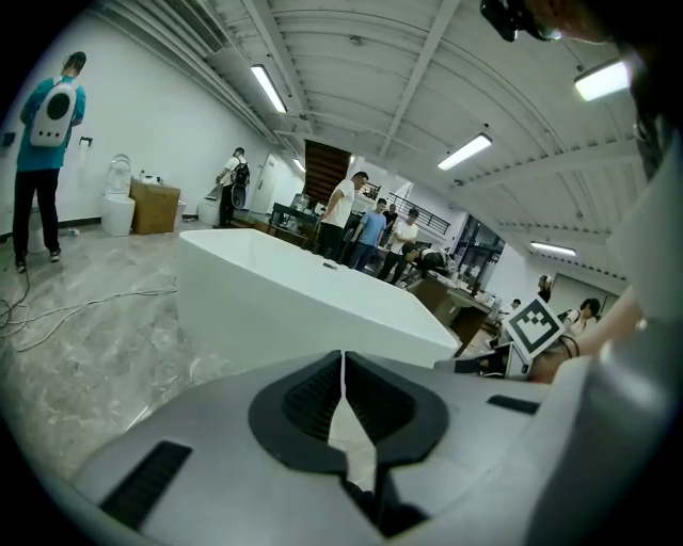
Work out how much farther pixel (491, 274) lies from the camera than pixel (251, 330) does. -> approximately 5.0 m
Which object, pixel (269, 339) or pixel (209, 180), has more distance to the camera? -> pixel (209, 180)
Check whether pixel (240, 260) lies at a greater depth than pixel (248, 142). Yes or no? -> no
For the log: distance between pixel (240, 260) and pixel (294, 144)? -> approximately 5.1 m
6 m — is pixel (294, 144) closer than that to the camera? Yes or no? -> yes
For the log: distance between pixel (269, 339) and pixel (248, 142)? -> approximately 4.9 m
